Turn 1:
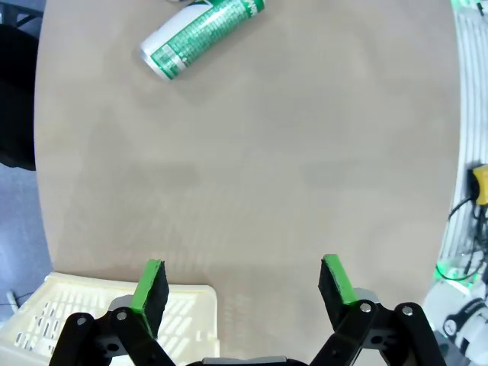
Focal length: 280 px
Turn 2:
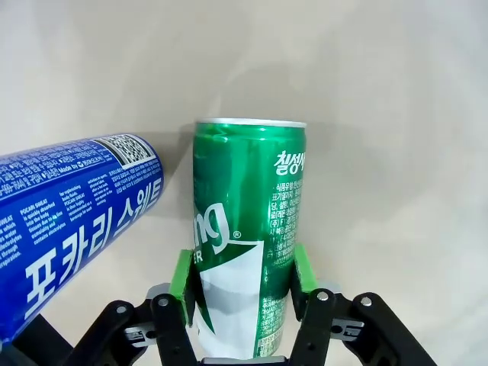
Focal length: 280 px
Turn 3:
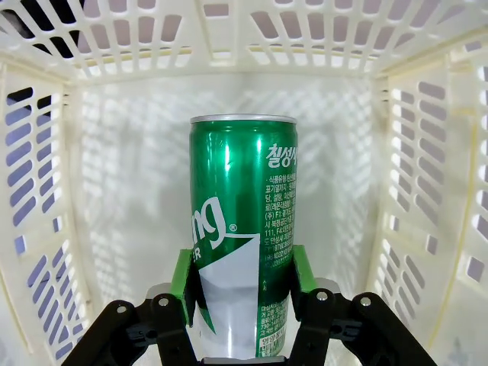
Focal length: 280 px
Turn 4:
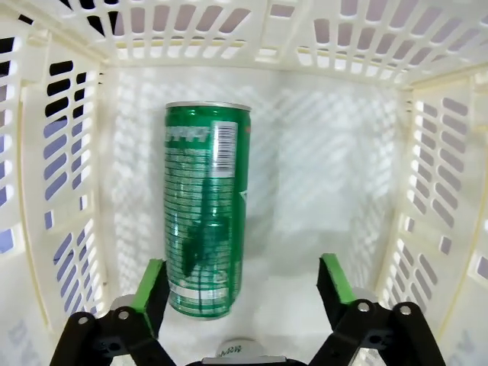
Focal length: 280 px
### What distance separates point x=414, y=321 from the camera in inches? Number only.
3.1

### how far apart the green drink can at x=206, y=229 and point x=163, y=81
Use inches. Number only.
4.3

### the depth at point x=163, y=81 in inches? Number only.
7.1

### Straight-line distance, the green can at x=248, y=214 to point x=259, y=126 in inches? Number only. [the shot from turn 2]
1.3

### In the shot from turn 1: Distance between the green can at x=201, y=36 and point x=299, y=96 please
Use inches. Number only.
5.1

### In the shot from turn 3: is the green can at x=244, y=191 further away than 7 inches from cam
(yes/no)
no

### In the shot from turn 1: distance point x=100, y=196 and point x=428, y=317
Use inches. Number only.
28.5

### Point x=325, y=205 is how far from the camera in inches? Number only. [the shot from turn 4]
7.9

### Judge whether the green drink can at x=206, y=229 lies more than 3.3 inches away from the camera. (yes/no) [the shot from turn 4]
yes

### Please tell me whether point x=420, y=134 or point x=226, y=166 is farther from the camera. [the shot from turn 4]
point x=420, y=134

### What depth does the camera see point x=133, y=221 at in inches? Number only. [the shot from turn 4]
7.9

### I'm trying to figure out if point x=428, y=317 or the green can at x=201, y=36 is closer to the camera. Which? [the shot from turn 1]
green can at x=201, y=36

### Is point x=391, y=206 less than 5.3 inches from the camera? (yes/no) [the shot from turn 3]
no

